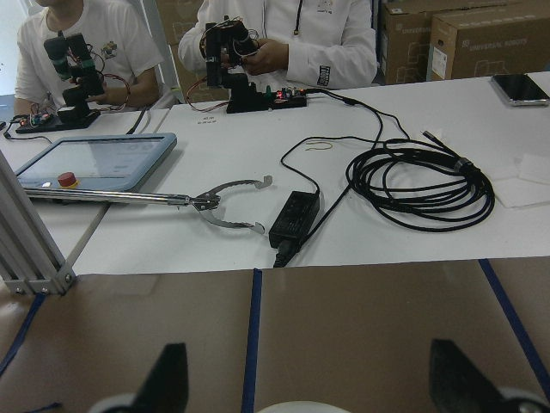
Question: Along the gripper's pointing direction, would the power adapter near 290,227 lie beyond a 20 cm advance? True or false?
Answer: True.

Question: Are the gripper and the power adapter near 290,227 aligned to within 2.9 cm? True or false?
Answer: True.

